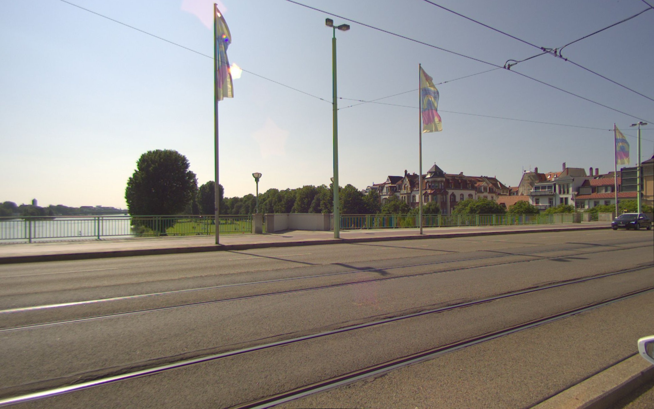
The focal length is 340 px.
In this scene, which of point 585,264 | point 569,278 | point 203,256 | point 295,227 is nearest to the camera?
point 569,278

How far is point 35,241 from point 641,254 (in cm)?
2186

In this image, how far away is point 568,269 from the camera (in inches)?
303

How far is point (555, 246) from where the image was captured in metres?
12.6

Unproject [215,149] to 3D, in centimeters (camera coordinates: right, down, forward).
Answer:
(-488, -234, 1430)

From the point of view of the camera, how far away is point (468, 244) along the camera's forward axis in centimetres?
1389

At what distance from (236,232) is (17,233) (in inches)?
367

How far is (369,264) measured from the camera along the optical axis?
828cm

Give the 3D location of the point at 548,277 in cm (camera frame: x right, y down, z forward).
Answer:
(439, 137, 673)

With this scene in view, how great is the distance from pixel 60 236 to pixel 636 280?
20.4 m

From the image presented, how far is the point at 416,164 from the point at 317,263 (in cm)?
1366

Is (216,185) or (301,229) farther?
(301,229)

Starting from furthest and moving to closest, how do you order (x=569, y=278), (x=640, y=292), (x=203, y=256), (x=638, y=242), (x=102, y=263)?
(x=638, y=242) → (x=203, y=256) → (x=102, y=263) → (x=569, y=278) → (x=640, y=292)

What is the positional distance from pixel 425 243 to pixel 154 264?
10.6 meters

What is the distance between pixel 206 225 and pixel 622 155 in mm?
39803

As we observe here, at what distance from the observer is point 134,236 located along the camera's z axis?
16.0 metres

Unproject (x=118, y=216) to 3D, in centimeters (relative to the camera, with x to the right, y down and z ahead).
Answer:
(-1037, 46, 1646)

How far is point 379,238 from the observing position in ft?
58.5

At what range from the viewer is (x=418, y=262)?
8.63m

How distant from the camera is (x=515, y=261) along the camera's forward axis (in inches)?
343

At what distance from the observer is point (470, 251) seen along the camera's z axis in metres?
10.7

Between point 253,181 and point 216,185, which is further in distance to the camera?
point 253,181

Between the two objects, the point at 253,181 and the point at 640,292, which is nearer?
the point at 640,292
